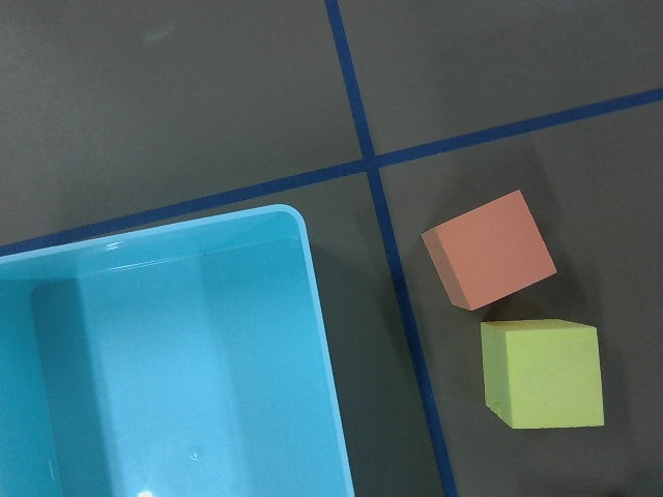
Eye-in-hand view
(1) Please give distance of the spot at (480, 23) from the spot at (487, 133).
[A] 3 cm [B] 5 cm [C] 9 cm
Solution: C
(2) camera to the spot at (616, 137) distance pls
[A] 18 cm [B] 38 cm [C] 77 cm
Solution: B
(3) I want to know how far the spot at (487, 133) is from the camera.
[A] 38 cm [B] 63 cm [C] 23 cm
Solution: A
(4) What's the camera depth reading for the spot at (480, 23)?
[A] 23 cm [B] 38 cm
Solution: B
